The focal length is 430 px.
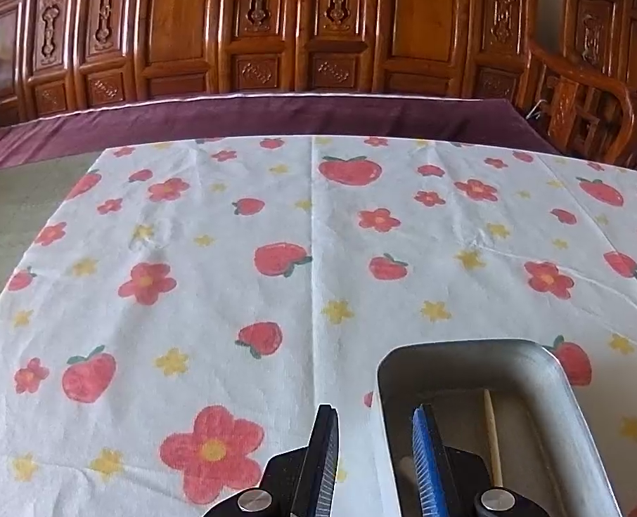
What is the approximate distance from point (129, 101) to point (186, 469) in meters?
1.23

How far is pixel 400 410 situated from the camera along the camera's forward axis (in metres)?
0.27

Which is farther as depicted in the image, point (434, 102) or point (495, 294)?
point (434, 102)

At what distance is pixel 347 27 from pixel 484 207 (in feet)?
2.83

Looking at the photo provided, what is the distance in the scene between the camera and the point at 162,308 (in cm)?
35.0

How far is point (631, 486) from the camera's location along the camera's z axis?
211 millimetres

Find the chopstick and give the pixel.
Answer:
[492,437]

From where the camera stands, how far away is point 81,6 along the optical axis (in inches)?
40.86

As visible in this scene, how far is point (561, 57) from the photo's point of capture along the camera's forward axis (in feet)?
3.12

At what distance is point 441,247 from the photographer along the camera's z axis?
41.6 centimetres

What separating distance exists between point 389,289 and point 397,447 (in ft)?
0.49

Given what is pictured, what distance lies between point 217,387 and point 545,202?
0.45m

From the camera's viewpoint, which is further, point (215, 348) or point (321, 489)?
point (215, 348)

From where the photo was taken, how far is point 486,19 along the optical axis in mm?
1063

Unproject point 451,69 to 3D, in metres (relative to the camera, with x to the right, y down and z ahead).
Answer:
(0.367, -0.564, 1.136)

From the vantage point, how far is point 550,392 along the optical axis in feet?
0.80

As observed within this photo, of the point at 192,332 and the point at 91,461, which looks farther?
the point at 192,332

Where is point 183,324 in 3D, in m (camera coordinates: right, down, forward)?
(-0.111, 0.051, 0.337)
